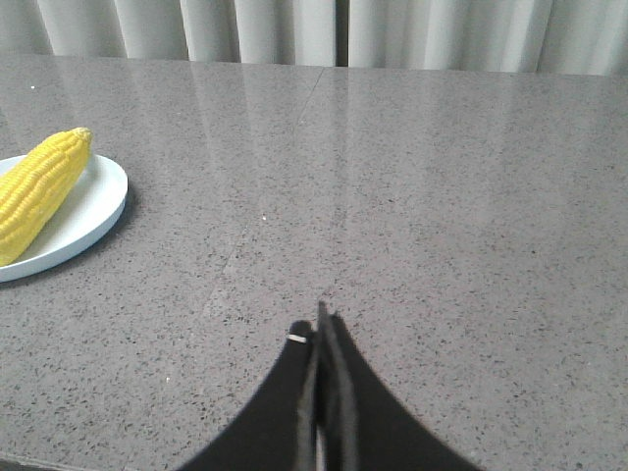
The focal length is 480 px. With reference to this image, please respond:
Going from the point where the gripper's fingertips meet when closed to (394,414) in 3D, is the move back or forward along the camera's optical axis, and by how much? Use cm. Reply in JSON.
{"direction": "back", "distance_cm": 4.2}

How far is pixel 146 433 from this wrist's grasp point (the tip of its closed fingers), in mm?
198

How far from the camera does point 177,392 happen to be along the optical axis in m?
0.290

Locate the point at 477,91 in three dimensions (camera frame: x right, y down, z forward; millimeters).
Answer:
(223, -178, 652)

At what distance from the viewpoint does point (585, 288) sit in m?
0.350

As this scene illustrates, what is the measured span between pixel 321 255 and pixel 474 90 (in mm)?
400

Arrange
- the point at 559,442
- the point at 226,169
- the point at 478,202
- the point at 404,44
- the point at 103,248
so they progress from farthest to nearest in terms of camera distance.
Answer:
the point at 404,44, the point at 226,169, the point at 478,202, the point at 103,248, the point at 559,442

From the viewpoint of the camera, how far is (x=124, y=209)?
446 mm

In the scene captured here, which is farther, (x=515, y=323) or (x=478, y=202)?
(x=478, y=202)

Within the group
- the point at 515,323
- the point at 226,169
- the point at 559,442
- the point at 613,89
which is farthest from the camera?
the point at 613,89

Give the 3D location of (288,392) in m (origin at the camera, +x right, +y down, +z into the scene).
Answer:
(-0.004, 0.028, 0.081)

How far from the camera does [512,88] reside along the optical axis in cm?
65.5

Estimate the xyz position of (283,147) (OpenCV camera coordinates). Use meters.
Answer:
(-0.031, -0.085, 0.538)

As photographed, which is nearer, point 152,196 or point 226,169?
point 152,196

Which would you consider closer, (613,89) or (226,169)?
(226,169)

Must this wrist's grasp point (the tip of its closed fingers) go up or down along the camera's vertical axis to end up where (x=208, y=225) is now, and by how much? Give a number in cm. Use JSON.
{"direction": "up", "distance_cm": 3.1}

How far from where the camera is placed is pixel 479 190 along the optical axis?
457mm

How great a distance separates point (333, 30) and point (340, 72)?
0.062 m

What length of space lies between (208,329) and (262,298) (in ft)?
0.144

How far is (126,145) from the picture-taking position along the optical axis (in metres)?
0.550

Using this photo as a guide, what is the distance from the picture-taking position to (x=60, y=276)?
1.230 feet

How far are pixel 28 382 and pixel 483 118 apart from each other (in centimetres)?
52.5

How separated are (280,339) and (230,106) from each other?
398 mm

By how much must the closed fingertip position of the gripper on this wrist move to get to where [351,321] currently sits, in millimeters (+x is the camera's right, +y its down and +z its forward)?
(25, 35, 214)

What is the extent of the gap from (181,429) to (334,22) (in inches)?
24.47

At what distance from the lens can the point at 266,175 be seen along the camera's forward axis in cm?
49.0

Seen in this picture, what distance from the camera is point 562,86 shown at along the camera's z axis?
65.7 cm
